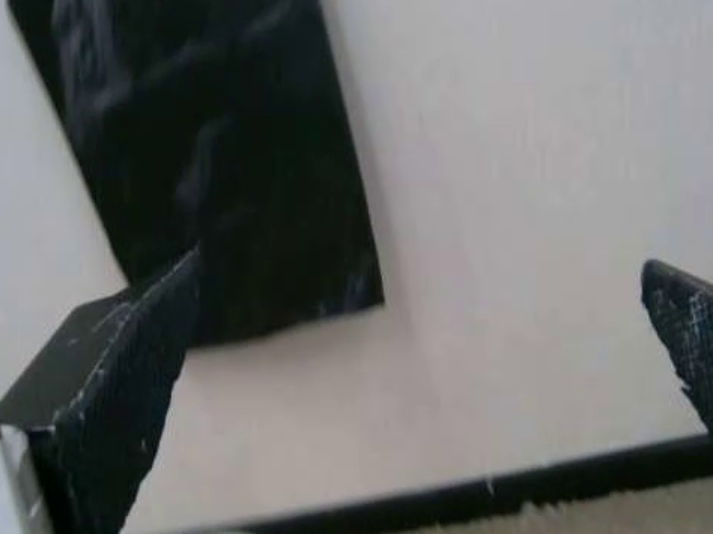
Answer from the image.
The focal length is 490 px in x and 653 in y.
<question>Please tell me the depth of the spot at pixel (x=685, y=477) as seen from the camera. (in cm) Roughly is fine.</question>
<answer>59cm</answer>
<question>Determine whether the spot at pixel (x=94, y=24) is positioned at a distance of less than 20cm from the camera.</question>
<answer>no</answer>
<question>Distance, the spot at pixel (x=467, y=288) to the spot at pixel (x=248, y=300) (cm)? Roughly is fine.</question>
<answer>25cm</answer>
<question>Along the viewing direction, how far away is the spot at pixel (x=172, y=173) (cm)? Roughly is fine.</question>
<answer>53cm</answer>
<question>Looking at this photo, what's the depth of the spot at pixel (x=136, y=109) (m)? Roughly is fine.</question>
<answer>0.51m</answer>
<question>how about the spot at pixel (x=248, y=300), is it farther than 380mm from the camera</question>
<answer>yes</answer>
